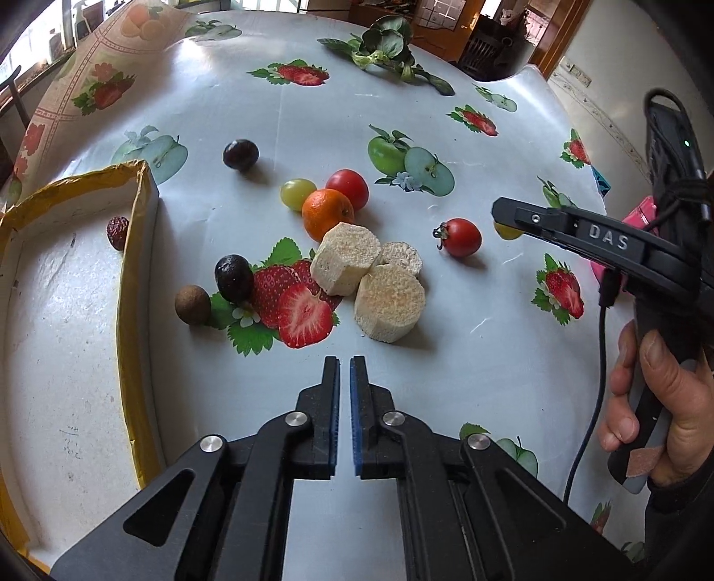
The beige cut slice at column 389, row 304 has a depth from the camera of 149 millimeters.
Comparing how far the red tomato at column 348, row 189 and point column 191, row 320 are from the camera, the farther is the red tomato at column 348, row 189.
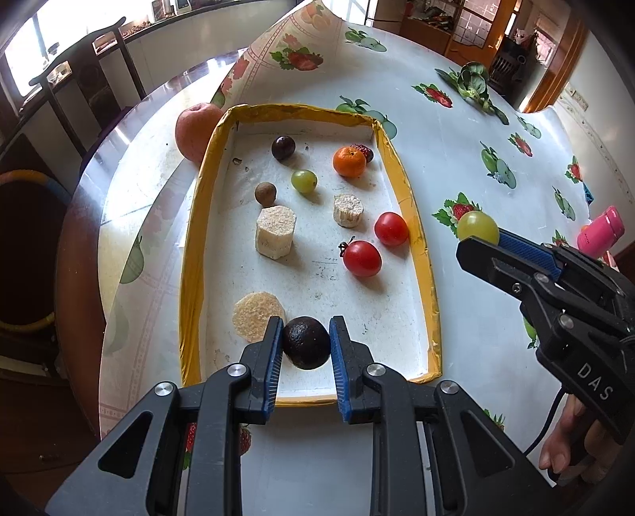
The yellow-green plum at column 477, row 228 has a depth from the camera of 101 millimeters.
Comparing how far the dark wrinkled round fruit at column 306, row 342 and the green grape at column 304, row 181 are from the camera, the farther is the green grape.
